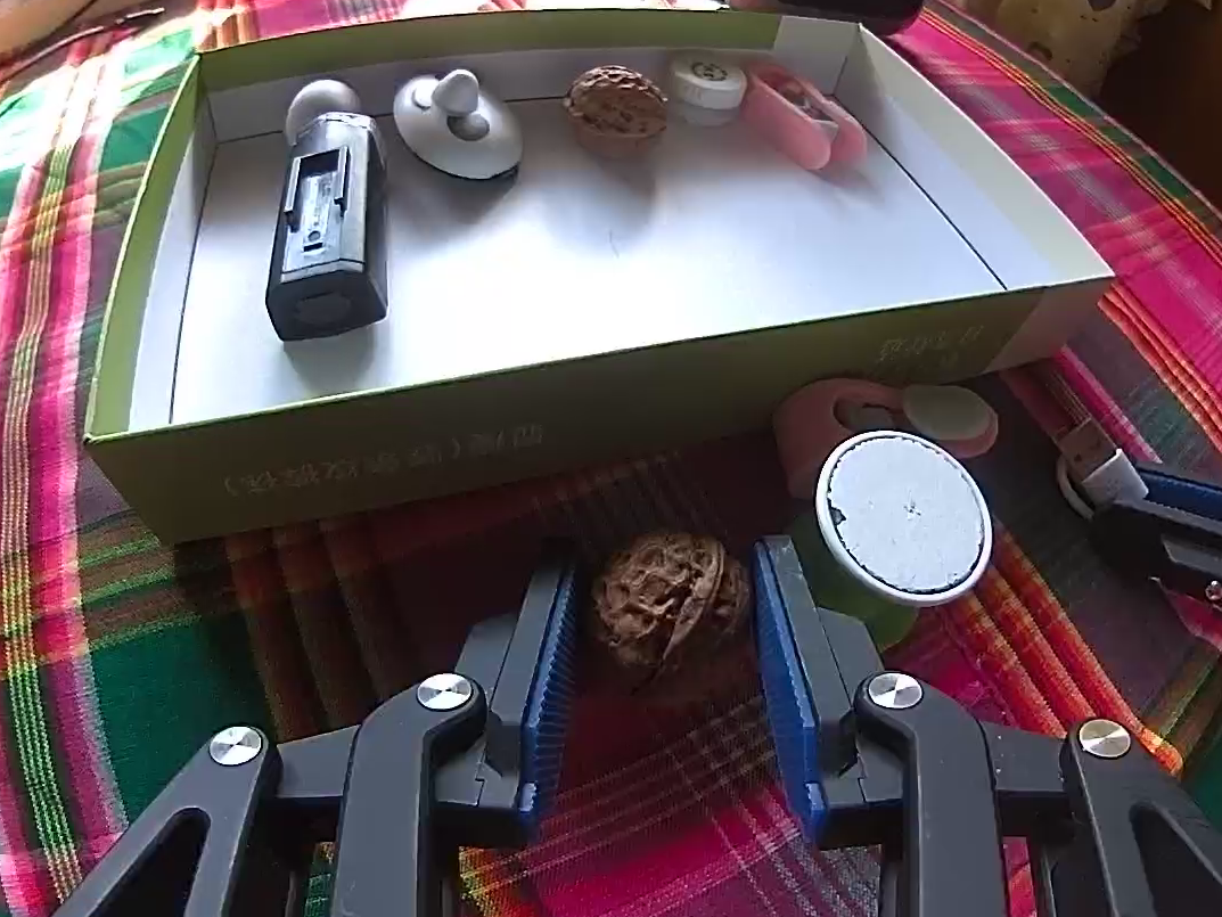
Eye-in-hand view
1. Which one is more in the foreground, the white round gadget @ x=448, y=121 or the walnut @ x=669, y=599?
the walnut
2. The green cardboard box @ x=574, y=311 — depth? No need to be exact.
about 17 centimeters
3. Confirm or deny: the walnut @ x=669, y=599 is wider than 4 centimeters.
no
